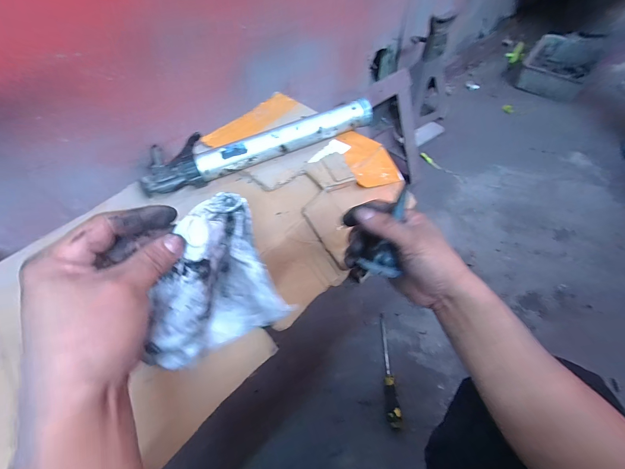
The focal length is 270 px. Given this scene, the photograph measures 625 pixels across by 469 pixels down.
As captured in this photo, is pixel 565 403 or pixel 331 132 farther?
pixel 331 132

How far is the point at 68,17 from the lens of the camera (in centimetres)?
44.5

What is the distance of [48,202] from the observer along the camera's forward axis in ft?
1.89

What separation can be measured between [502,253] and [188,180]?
83.9 centimetres

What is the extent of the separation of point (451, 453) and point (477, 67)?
5.485ft

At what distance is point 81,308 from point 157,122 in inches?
22.83

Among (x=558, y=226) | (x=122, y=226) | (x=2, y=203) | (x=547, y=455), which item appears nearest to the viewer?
(x=122, y=226)

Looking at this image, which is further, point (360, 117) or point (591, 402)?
point (360, 117)

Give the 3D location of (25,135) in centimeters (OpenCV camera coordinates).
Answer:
(-53.3, -18.4, 50.4)

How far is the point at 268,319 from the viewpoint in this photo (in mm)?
359

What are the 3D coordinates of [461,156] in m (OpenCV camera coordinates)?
(0.682, -0.360, 1.246)

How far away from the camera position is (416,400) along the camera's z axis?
618 mm

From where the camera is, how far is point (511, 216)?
84.6 centimetres

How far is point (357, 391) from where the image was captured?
25.19 inches

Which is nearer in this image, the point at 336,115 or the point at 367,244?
the point at 367,244

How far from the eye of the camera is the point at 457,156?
49.88 inches

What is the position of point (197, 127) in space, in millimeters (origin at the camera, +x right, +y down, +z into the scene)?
(-282, -262, 663)

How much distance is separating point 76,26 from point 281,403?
2.764ft

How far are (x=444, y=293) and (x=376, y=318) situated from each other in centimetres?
49.2

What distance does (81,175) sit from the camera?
23.10 inches

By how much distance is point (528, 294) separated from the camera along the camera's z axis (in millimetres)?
731

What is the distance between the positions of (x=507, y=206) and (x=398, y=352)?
588 millimetres

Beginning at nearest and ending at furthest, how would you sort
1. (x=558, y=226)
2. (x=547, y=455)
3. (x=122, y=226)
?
(x=122, y=226), (x=547, y=455), (x=558, y=226)
